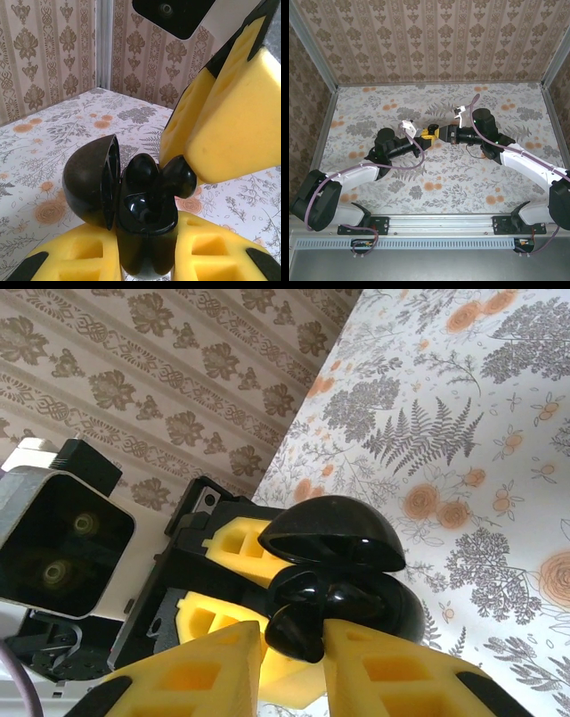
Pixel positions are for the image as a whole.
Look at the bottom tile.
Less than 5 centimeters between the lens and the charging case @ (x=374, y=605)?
no

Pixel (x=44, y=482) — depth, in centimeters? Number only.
11.8

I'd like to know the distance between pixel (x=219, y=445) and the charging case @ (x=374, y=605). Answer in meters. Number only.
0.635

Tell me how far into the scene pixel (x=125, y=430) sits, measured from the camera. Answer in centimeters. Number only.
61.2

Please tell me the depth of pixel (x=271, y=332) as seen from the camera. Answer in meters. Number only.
0.670

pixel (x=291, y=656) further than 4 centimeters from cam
yes

